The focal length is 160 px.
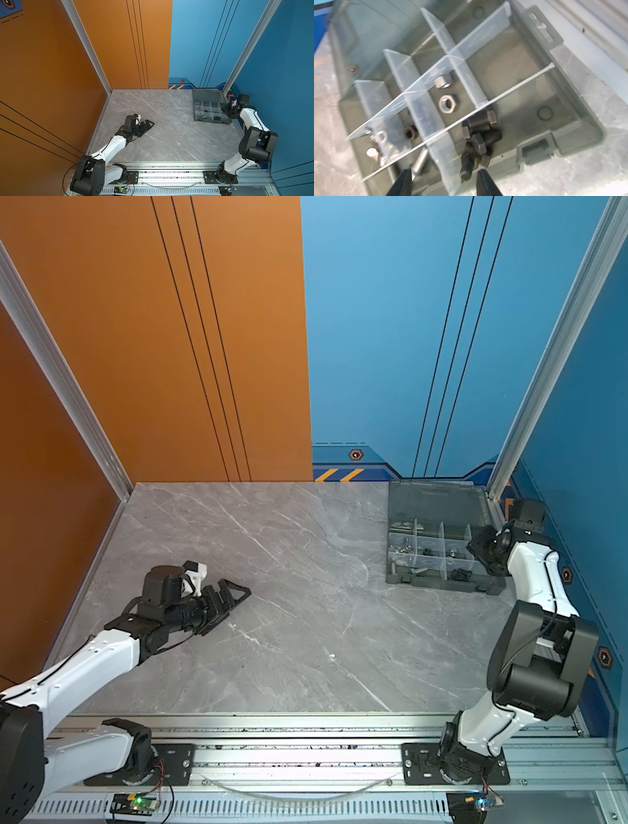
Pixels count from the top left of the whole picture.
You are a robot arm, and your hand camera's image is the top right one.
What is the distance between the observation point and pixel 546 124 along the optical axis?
0.198 m

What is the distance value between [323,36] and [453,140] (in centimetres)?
39.5

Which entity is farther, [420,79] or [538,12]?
[420,79]

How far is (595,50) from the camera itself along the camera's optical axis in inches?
7.70

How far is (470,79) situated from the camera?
0.613 feet

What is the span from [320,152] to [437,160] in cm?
38.4

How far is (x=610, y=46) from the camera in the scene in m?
0.193

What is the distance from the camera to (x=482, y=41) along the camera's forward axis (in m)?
0.195

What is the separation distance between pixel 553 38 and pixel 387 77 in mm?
246

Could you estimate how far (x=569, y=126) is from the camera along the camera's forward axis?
0.624 ft

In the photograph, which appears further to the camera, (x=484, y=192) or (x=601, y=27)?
(x=601, y=27)

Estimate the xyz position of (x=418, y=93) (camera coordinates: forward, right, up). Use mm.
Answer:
(210, -74, 6)

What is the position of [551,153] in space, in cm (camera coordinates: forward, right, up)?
(15.5, 6.8, -4.4)

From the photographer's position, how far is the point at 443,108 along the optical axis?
22.0 centimetres

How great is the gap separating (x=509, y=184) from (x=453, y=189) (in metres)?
0.076

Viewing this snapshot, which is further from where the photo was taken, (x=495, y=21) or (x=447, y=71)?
(x=447, y=71)

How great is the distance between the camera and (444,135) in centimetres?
21.8
